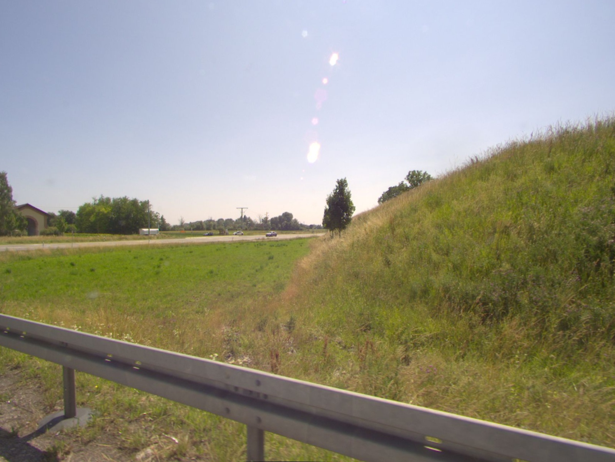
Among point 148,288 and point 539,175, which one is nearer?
point 539,175

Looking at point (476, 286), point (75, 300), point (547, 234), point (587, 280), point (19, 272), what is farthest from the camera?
point (19, 272)

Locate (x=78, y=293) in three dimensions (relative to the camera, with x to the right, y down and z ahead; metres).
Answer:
(-13.09, 3.43, 20.73)

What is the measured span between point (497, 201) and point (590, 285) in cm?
544

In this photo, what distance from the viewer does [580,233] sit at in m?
9.03

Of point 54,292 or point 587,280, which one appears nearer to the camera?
point 587,280

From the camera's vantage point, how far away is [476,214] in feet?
44.4

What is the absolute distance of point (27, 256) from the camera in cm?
4174

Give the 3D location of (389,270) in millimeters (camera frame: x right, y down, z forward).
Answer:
(2863, 1320, 13483)

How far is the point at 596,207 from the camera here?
974cm

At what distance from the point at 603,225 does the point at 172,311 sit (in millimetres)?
15457

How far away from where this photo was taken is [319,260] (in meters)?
23.3

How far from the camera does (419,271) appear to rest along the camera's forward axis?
12.0 meters

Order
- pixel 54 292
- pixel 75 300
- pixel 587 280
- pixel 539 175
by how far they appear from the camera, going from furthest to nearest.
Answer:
pixel 54 292 → pixel 75 300 → pixel 539 175 → pixel 587 280

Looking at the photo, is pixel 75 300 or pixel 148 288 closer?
pixel 75 300

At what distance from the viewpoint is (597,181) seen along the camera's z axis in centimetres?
1073

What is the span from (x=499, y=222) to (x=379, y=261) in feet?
14.5

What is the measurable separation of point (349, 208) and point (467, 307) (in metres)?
21.1

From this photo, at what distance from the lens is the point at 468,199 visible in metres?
14.9

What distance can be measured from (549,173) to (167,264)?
32.8 m

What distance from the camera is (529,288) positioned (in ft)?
29.4

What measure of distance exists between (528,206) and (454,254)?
2.70 meters

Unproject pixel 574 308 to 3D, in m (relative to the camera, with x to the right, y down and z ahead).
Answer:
(5.33, 1.50, 7.90)
